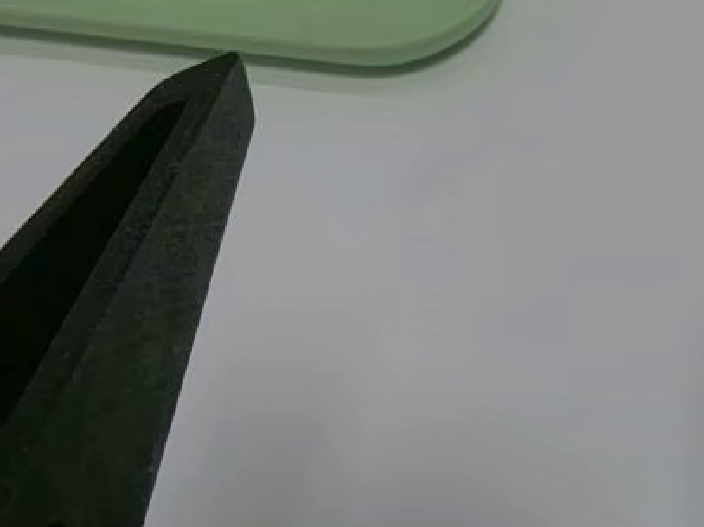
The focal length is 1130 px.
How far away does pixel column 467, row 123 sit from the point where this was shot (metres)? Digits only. 0.293
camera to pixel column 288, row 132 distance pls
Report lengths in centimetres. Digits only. 30.4
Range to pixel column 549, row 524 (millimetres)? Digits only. 229
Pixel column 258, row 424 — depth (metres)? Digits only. 0.257
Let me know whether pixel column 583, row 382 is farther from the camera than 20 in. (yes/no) No.
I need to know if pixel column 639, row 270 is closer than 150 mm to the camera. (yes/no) No.
